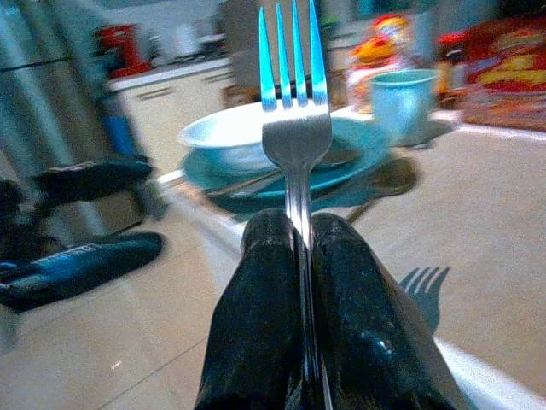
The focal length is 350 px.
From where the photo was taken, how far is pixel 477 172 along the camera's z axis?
350 millimetres

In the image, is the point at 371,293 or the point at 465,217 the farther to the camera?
the point at 465,217

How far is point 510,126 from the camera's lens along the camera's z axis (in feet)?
1.37

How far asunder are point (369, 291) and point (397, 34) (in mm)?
560

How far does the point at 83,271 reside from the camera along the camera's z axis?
0.14 metres

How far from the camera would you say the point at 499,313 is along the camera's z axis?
0.19 meters

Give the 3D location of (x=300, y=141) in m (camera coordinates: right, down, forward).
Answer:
(0.010, -0.020, 0.119)

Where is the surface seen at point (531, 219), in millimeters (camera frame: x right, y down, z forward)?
(198, 14, 264)

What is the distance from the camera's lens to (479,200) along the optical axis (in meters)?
0.30

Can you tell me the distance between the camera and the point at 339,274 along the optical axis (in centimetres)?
6.6

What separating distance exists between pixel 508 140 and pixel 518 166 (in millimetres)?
83

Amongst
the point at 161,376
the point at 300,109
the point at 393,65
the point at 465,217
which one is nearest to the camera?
the point at 300,109

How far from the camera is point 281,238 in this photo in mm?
80

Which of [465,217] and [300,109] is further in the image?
[465,217]

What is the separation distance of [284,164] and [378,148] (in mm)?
277

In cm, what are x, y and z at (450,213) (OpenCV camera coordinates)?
(14.8, 1.0, 28.8)

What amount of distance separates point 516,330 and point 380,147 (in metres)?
0.22

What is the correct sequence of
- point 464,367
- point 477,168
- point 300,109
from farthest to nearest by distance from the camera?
point 477,168
point 464,367
point 300,109

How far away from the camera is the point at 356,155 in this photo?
0.38m

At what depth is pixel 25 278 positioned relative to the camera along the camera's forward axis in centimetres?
14.2

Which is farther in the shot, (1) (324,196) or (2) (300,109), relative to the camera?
(1) (324,196)

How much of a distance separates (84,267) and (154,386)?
1.03 metres

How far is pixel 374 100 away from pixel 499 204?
0.20 meters
